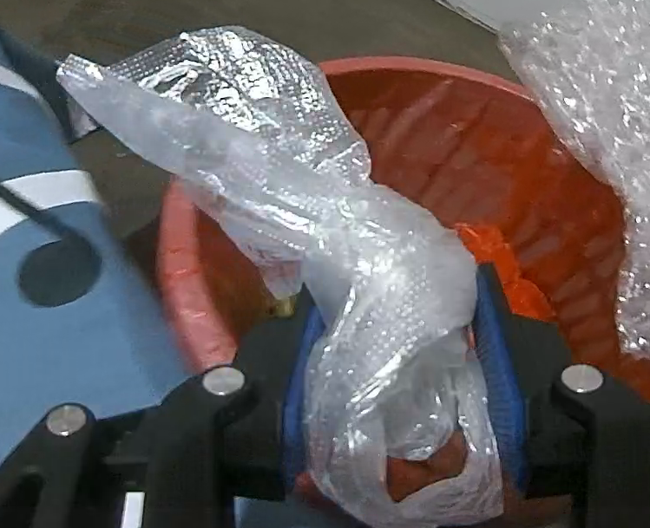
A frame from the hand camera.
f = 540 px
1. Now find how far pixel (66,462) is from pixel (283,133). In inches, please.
around 3.5 in
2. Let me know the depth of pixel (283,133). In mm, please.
around 124 mm
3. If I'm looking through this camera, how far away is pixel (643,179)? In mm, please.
around 158 mm
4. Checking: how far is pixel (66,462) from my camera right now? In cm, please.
around 6.5 cm
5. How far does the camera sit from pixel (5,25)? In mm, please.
around 1103 mm
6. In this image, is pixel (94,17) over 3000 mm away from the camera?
nope
